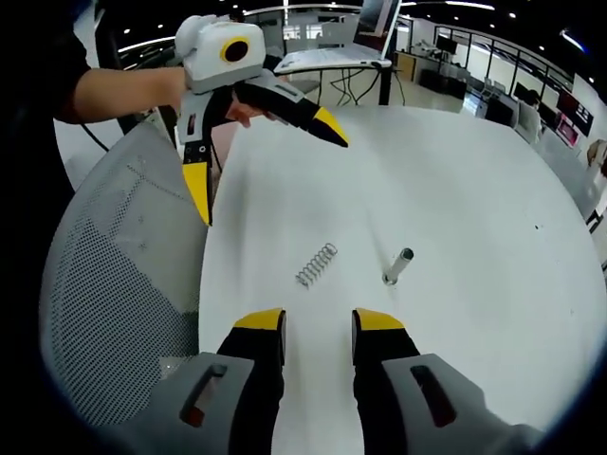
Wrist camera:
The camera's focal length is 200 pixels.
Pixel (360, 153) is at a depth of 13.2 inches.
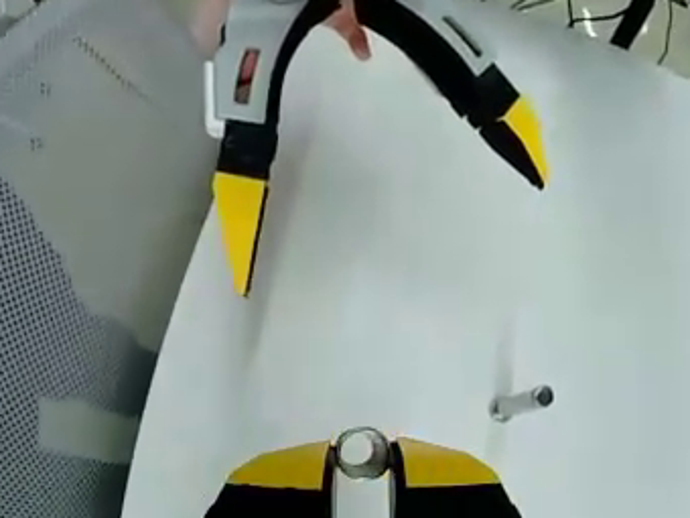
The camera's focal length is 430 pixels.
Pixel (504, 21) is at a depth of 17.4 inches.
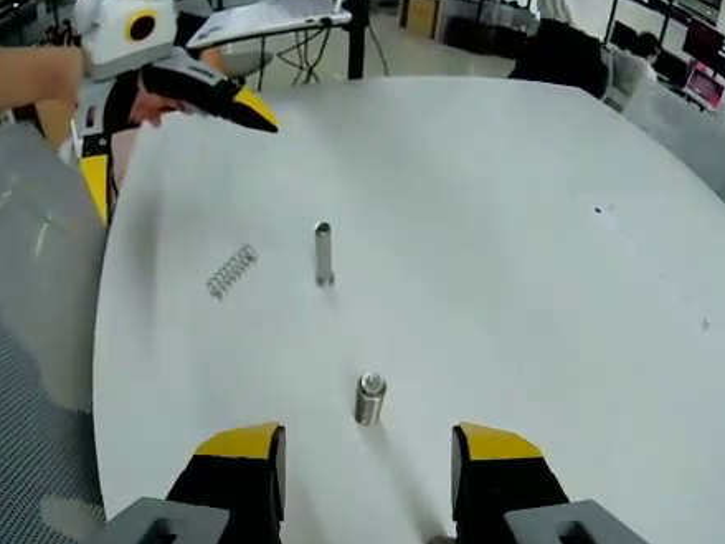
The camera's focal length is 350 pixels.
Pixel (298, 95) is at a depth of 22.7 inches.
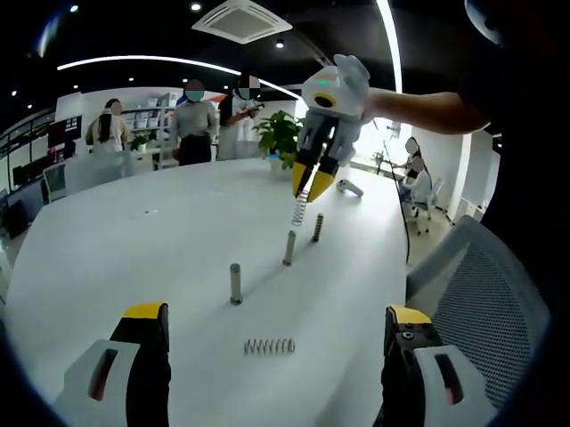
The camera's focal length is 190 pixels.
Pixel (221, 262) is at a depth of 11.2 inches.
